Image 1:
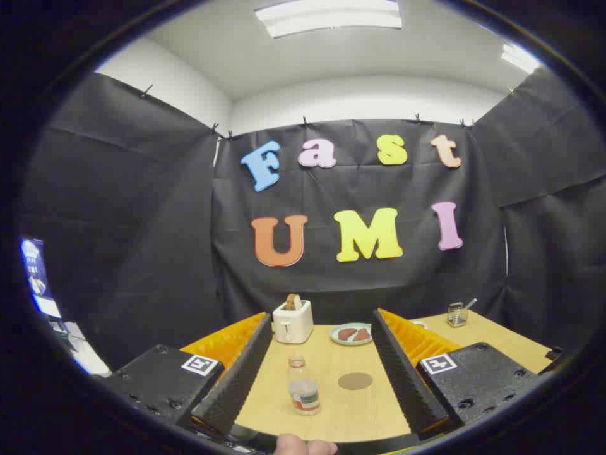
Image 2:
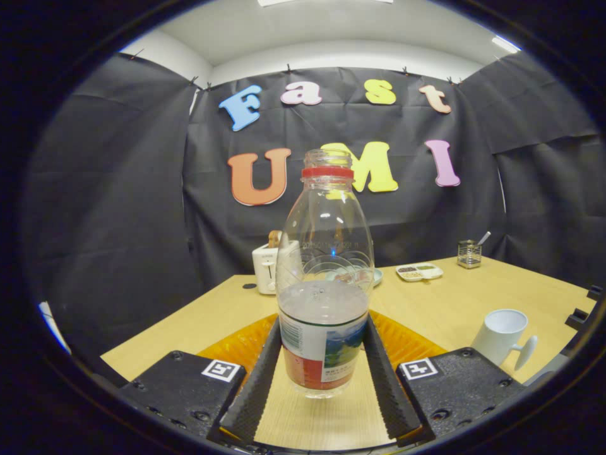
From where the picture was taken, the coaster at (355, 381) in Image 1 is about 16.1 inches away.
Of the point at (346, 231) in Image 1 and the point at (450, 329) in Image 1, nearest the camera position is the point at (450, 329) in Image 1.
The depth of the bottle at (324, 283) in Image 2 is 4.0 inches.
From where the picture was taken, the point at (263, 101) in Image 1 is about 68.4 inches away.
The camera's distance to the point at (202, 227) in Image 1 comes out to 44.9 inches.
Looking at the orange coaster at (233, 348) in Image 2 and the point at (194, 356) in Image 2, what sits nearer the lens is the point at (194, 356) in Image 2.
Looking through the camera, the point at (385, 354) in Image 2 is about 3.1 inches away.
